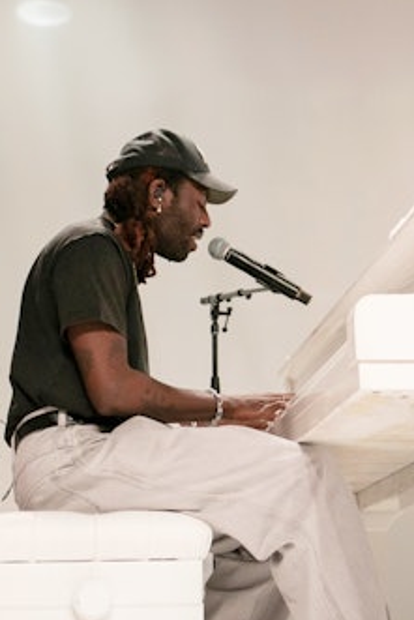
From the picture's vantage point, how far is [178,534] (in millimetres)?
2296

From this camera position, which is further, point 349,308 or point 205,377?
point 205,377

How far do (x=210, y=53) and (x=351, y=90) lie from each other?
478 mm

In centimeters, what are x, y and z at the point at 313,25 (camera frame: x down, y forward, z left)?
(-95, 428, -36)

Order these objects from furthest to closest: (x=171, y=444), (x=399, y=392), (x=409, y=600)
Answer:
(x=409, y=600) → (x=171, y=444) → (x=399, y=392)

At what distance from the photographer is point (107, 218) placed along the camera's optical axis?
2.78m

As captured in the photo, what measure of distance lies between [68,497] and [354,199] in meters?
1.96

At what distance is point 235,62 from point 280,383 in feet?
3.51

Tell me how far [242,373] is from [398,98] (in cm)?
107

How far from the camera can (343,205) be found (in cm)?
412

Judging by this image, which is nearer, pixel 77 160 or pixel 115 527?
pixel 115 527

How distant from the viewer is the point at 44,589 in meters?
2.26

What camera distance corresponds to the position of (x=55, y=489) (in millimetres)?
2450

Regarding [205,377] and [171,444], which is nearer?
[171,444]

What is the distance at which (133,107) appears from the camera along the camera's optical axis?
412 centimetres

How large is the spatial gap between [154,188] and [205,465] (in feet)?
2.24

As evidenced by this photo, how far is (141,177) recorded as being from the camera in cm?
278

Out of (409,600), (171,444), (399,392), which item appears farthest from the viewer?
(409,600)

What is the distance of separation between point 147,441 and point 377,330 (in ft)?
2.03

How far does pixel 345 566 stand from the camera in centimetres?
232

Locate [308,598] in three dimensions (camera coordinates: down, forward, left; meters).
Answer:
(0.51, 2.32, -0.18)

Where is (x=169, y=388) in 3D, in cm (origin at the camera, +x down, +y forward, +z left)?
(15, 249, 7)

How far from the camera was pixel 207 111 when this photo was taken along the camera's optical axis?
13.6ft
